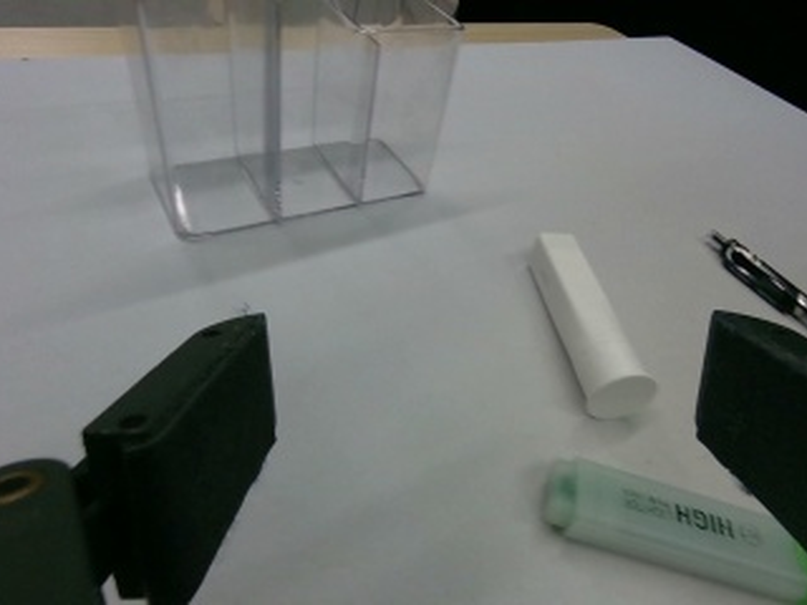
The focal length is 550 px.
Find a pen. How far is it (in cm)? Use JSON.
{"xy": [742, 263], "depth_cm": 29.7}
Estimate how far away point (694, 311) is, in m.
0.269
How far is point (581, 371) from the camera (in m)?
0.209
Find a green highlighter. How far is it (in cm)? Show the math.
Position in the image: (616, 510)
Edges: (691, 573), (713, 500)
Span in the image = sqrt((713 - 691)**2 + (573 - 500)**2) = 76 px
Physical span ~ 2.4 cm
Distance from the camera = focal length * physical span / span in the image = 550 * 2.4 / 76 = 17.4 cm
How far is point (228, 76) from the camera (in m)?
0.203
